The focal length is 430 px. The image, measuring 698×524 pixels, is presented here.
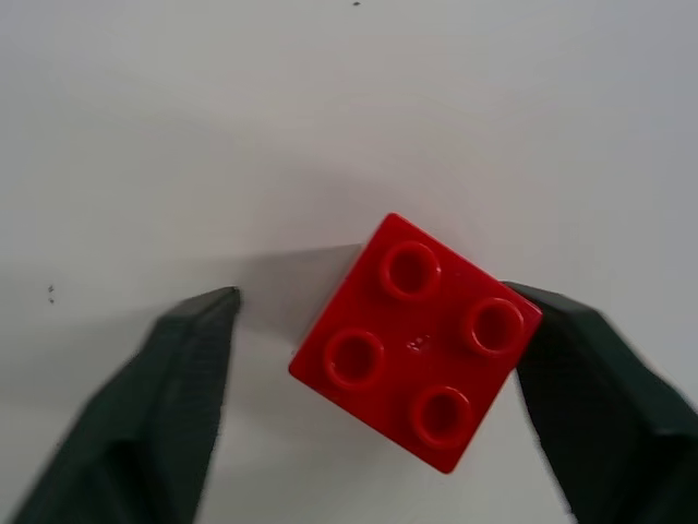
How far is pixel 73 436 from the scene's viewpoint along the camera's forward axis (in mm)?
60

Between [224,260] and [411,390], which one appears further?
[224,260]

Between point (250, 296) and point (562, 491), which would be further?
point (250, 296)

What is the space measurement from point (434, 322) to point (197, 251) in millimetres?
65

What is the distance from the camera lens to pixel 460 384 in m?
0.08

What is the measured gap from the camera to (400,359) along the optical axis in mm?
83

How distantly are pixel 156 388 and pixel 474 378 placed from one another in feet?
0.19

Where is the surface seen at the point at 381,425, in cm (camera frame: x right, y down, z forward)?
(0.8, 3.2, 8.3)

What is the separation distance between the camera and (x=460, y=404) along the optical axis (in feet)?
0.27

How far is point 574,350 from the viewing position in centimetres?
7.3

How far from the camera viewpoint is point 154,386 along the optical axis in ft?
0.20

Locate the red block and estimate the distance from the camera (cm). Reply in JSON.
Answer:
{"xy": [418, 340], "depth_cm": 8.4}

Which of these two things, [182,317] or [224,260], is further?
[224,260]

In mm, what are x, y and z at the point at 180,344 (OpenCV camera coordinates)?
(-27, 14, 71)

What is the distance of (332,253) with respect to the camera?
11.5 centimetres

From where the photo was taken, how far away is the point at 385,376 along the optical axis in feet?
0.27

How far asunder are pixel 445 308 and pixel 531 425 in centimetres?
3.1

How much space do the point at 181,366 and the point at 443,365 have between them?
4.8 centimetres
